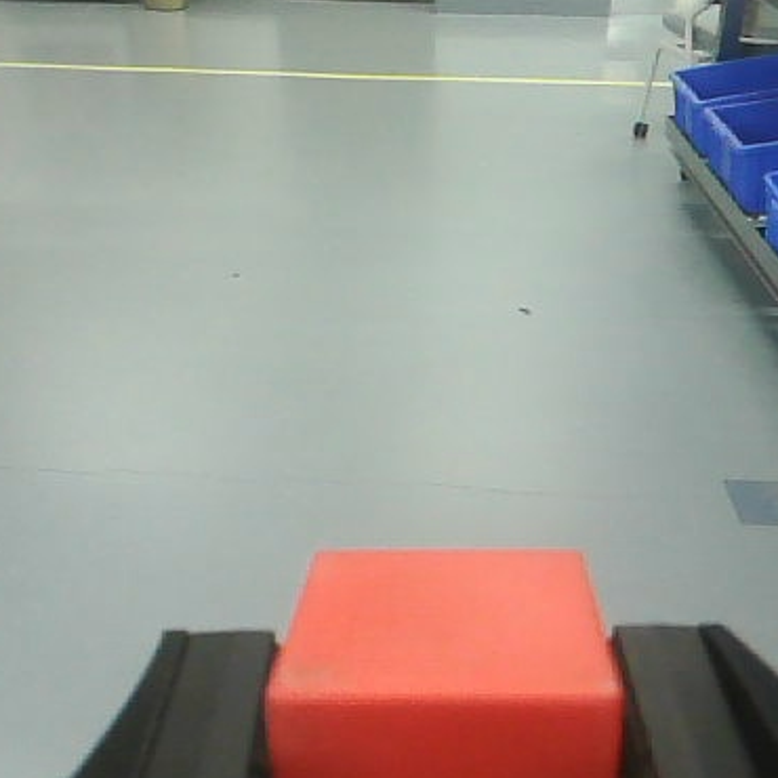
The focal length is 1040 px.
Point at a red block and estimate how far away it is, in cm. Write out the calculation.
Pixel: (448, 694)
Edge pixels: (272, 753), (619, 753)
Apparent span = 619 - 272 = 347 px
Physical span ≈ 3.2 cm
Distance from the camera = focal length · physical span / apparent span = 1040 · 3.2 / 347 = 9.6 cm
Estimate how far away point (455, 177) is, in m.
3.184
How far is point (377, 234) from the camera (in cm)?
279.0
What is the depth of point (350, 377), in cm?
213.8
